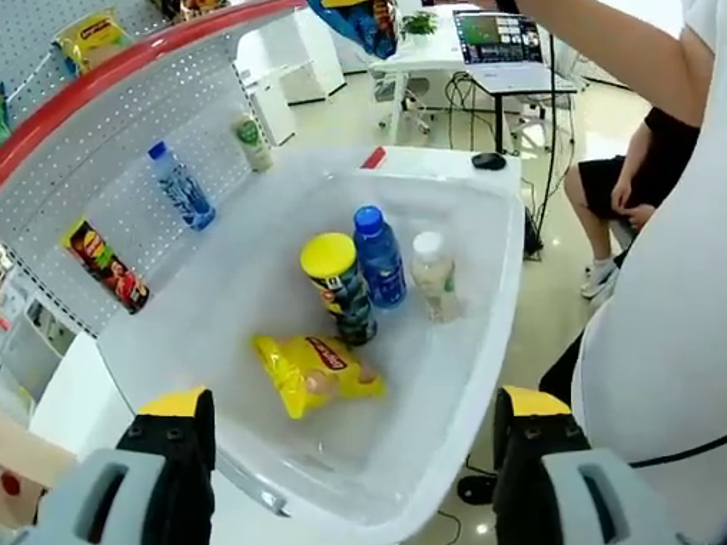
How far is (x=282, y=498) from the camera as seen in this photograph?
0.593ft

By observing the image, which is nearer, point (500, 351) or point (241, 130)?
point (500, 351)

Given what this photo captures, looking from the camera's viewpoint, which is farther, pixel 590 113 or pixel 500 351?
pixel 590 113

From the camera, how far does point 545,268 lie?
1349 millimetres

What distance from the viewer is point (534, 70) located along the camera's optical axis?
30.82 inches

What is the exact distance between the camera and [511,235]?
298 mm

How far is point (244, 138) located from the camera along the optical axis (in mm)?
614

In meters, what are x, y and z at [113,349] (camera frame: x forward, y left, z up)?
(0.416, 0.472, -0.161)

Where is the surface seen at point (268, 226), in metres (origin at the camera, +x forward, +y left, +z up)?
(0.534, 0.176, 0.083)

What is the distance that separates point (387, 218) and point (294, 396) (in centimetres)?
29.8

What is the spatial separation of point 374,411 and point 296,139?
128.74 inches

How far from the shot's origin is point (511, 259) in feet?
0.913

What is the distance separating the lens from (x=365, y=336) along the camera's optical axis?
19.48 inches

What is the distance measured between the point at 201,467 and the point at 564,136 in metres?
2.910

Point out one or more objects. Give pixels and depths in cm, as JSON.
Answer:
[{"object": "basket", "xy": [457, 375], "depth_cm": 43.4}]

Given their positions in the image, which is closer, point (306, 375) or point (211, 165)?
point (306, 375)

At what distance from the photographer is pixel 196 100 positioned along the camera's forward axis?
550mm

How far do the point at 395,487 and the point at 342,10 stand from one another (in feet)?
1.910
